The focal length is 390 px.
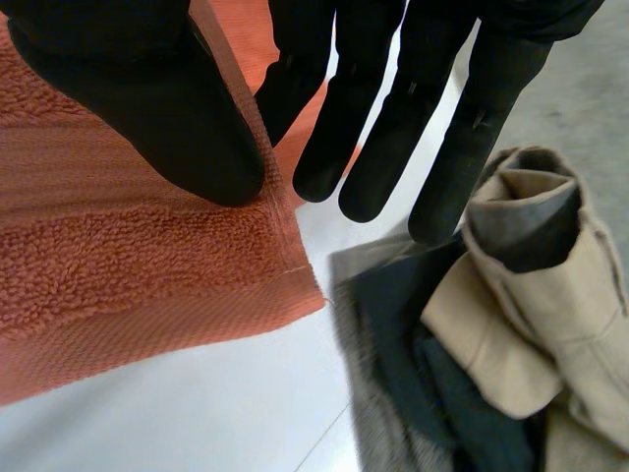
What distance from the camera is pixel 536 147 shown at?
0.906 ft

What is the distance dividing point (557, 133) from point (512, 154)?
0.991ft

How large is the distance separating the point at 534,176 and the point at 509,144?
1.194ft

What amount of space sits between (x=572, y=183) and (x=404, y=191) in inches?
6.83

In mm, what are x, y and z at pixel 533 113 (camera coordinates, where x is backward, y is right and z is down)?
(-532, 308, -165)

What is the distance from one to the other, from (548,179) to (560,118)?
366 millimetres

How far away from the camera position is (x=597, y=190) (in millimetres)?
518

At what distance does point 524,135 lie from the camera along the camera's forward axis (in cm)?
54.8

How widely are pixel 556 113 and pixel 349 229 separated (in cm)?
40.1

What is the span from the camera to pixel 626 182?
1.630ft

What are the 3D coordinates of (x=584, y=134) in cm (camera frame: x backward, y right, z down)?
(-50.6, 36.1, -13.0)

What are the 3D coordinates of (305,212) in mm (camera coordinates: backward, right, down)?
(-277, -4, -14)

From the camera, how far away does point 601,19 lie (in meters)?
0.459

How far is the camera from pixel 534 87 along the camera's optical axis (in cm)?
51.9

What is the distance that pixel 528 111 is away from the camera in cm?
53.5

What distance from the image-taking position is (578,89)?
494mm

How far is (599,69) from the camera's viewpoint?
0.475 m
